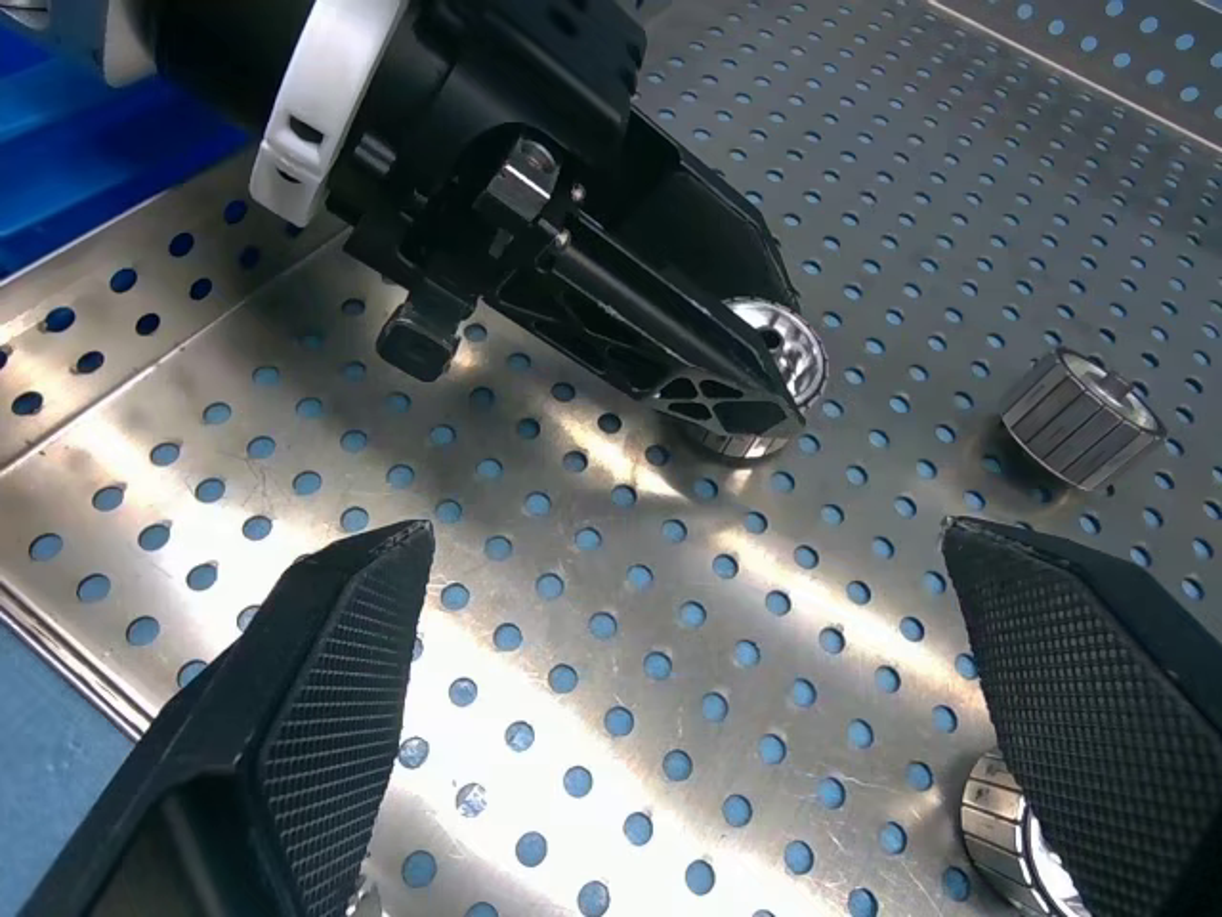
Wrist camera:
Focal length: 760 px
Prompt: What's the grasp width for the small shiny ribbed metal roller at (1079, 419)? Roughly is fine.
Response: It measures about 34 millimeters.

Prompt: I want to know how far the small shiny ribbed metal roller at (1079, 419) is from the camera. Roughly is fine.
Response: Somewhere near 197 millimeters.

